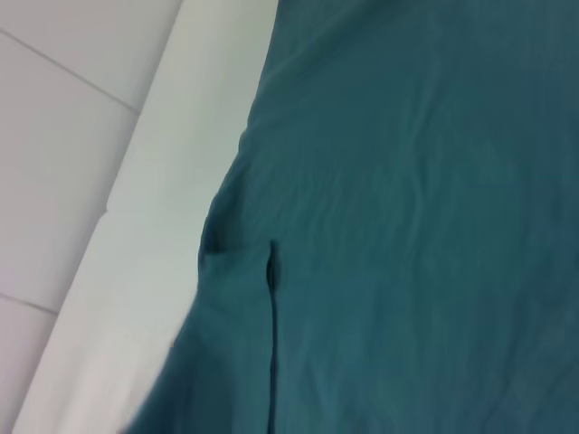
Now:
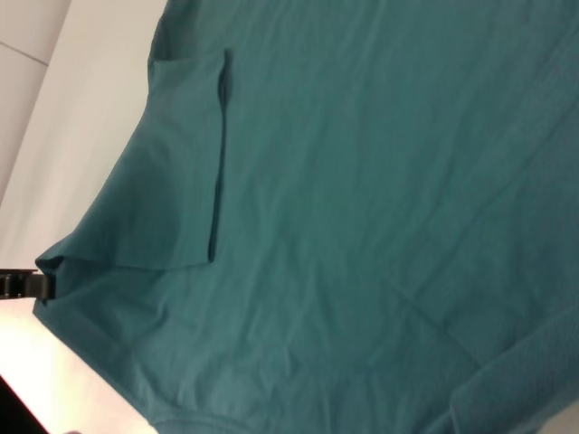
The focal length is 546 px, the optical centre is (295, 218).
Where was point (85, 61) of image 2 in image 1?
[96, 319]
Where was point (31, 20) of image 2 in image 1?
[44, 273]
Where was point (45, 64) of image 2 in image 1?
[55, 312]
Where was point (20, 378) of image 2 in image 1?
out of view
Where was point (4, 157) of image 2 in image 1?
[7, 412]
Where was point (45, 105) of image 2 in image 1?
[53, 358]
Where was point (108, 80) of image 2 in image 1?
[118, 347]
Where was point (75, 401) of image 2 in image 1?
out of view
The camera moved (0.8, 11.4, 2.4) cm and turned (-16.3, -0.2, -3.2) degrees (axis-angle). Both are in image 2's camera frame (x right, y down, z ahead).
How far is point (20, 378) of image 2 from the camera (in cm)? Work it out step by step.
Same point in image 1: out of view, so can't triangulate
Depth by eye ~ 60.0 cm
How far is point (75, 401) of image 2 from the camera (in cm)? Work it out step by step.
Same point in image 1: out of view, so can't triangulate
Depth by eye ~ 49.7 cm
